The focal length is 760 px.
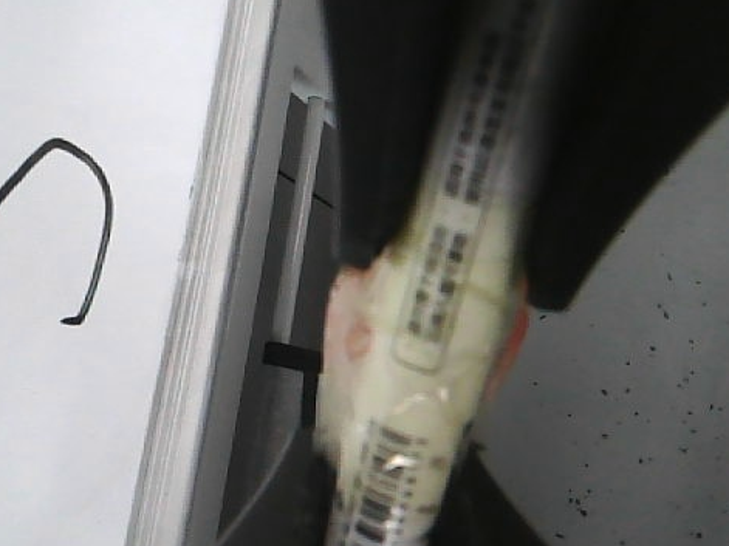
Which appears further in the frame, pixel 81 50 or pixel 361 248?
pixel 81 50

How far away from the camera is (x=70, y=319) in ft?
0.86

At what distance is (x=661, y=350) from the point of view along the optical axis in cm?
100.9

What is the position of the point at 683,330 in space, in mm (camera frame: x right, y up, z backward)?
(421, -76, -1005)

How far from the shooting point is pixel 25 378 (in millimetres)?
252

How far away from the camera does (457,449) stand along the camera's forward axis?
9.4cm

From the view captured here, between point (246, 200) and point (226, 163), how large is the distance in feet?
0.06

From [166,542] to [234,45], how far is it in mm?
185

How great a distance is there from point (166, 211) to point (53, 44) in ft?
0.22

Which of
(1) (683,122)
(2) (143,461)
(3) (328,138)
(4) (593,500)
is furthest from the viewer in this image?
(4) (593,500)

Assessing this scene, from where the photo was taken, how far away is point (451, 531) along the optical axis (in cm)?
8.9

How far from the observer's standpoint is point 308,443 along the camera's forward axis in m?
0.11

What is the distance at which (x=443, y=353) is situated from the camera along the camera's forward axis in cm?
8.6

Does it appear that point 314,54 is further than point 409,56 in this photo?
Yes

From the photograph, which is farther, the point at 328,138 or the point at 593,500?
the point at 593,500

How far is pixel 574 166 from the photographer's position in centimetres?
7.2

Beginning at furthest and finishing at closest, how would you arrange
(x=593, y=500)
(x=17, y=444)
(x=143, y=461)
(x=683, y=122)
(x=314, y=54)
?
(x=593, y=500)
(x=314, y=54)
(x=143, y=461)
(x=17, y=444)
(x=683, y=122)

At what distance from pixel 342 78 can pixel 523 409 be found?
1.04m

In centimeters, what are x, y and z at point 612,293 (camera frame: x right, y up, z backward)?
(34.3, -2.8, -105.1)

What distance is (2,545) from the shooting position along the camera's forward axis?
245 mm

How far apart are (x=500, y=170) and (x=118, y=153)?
223 mm

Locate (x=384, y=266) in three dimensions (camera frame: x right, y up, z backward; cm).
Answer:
(0.2, 0.1, -8.6)

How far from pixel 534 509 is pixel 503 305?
3.323 ft
